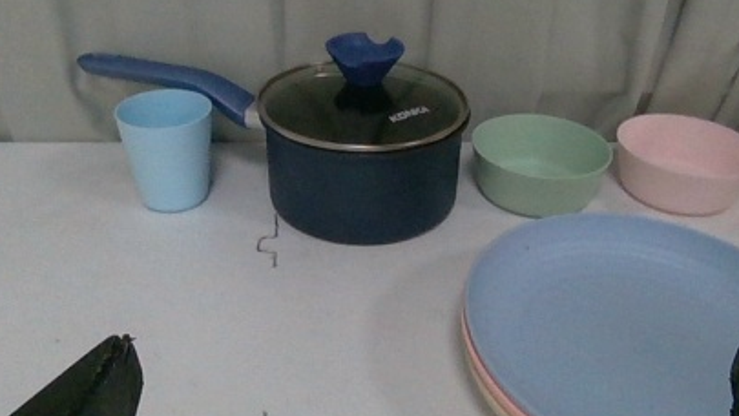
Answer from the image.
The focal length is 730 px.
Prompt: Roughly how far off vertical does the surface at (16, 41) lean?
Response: Around 11°.

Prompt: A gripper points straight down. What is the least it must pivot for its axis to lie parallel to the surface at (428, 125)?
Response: Around 75°.

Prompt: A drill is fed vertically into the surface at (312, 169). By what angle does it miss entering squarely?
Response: Around 83°.

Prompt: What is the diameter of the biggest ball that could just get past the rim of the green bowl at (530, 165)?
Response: Around 116 millimetres.

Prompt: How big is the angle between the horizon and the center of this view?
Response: Around 31°.

